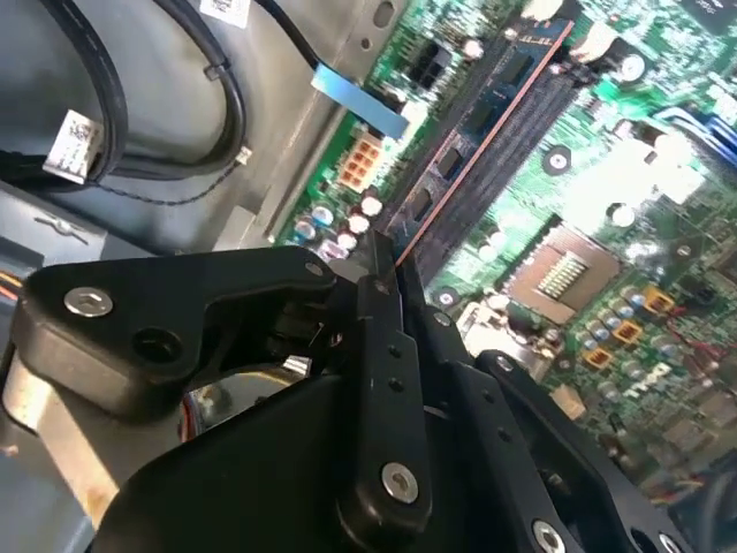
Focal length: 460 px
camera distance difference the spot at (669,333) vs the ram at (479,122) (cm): 8
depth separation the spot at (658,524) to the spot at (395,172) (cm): 9
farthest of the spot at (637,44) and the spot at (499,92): spot at (637,44)
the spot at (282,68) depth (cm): 18
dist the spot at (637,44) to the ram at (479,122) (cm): 7
